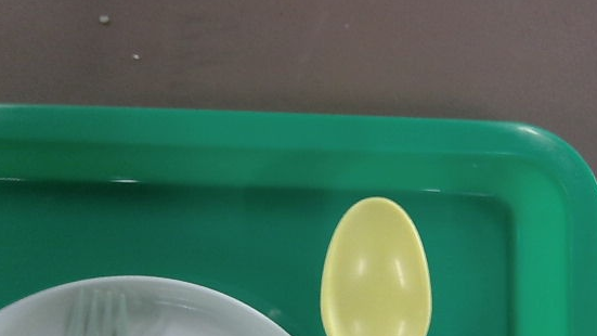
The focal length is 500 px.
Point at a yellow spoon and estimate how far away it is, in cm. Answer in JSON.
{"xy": [376, 280], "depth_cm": 15.6}
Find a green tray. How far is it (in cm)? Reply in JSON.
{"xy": [222, 201], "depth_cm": 21.8}
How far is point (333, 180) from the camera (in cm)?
21.4
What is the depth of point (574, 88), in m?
0.233
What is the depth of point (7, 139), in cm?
18.7
